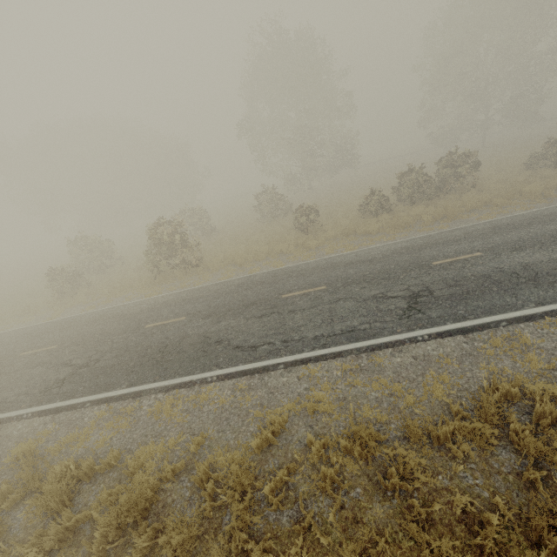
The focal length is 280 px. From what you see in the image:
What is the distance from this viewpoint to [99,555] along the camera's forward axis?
4.59 meters

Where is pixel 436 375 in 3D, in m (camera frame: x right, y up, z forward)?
(3.55, -2.18, 6.27)

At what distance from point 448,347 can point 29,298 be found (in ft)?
87.4

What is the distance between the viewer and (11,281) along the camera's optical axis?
96.4ft

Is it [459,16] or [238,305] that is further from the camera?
[459,16]

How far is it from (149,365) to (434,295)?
9342 millimetres

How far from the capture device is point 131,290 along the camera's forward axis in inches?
697

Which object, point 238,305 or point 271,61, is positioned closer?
point 238,305

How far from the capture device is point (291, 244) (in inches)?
709

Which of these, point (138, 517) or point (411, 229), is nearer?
point (138, 517)

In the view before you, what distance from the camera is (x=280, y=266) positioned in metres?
14.7

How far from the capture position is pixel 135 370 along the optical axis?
897cm

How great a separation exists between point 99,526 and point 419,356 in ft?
23.7

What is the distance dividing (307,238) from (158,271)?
10372mm

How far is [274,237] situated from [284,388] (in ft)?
47.4

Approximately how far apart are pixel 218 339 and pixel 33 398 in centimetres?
613

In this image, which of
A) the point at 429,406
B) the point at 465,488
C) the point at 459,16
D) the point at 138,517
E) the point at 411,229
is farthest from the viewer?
the point at 459,16

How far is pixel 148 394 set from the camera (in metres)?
7.96

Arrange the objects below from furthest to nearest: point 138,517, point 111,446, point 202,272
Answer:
point 202,272, point 111,446, point 138,517
